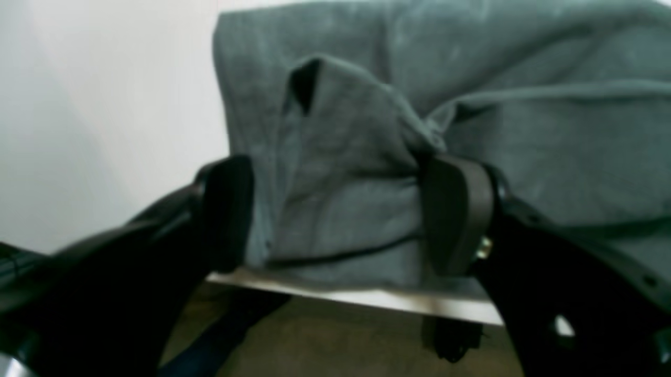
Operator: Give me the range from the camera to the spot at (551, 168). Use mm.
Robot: about 101 millimeters
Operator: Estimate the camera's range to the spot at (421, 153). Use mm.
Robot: about 98 millimeters
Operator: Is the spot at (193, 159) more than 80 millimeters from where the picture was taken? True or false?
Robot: true
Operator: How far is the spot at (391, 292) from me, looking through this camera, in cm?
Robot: about 11.0 centimeters
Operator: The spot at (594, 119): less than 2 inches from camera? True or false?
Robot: false
